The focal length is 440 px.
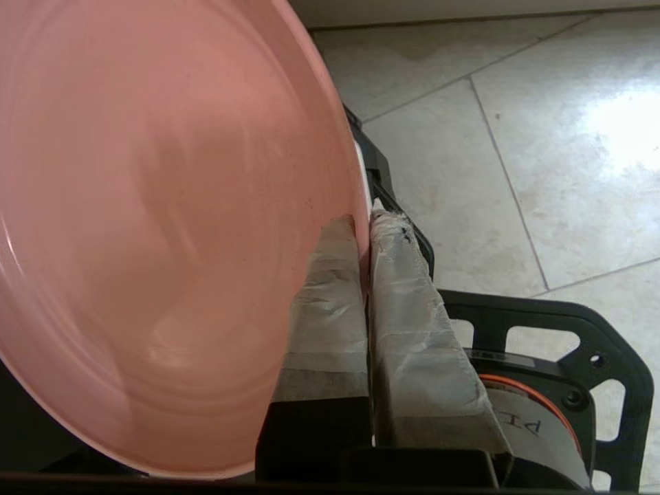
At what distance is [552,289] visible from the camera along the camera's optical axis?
62.7cm

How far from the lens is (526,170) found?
60.0 centimetres

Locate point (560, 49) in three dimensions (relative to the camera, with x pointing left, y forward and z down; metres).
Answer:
(-0.290, 0.553, -0.249)

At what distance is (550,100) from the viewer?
0.570 meters

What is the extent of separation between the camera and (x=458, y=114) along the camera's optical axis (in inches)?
24.04

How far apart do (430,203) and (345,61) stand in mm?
240

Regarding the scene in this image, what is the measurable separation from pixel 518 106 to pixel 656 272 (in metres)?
0.286

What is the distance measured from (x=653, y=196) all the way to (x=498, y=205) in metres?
0.186

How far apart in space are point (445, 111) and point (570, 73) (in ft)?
0.522

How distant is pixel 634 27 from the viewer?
0.525m

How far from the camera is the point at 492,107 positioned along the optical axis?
0.594m

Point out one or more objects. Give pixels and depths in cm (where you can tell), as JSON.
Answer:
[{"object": "tiled floor", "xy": [606, 207], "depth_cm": 58.0}, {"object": "pink plate", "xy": [118, 227]}]

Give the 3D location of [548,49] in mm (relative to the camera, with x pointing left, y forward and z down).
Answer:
(-277, 557, -250)

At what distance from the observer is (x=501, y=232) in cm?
62.9

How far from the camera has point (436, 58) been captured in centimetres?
60.3
